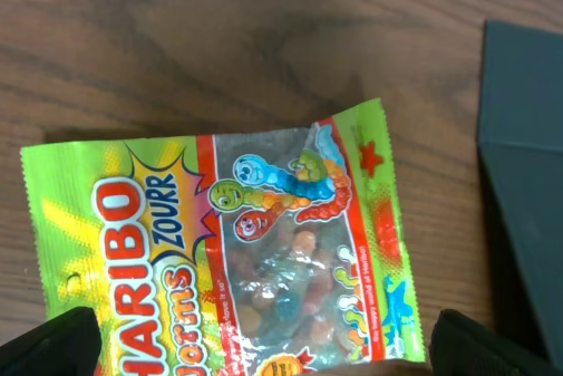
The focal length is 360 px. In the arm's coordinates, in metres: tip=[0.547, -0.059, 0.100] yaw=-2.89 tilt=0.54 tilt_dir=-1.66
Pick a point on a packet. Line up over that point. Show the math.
Packet: at (221, 238)
Going straight down, the gripper lands at: (227, 276)
Gap right in the image ≈ -0.003 m
Gap up in the image ≈ 0.018 m
Image right, in the arm's axes = (cos(yaw), sin(yaw)) = (cos(-2.89), sin(-2.89)) = (-0.969, -0.249)
Image up, in the arm's axes = (-sin(yaw), cos(yaw)) = (0.249, -0.969)
Move = gap right * image right + gap up * image up = -0.003 * (-0.969, -0.249) + 0.018 * (0.249, -0.969) = (0.007, -0.017) m
New position = tip + move = (0.547, -0.059) + (0.007, -0.017) = (0.554, -0.076) m
Length of the move = sqrt(0.007^2 + (-0.017)^2) = 0.018 m
Lined up before moving (within 0.02 m)? 0.018 < 0.02, so yes
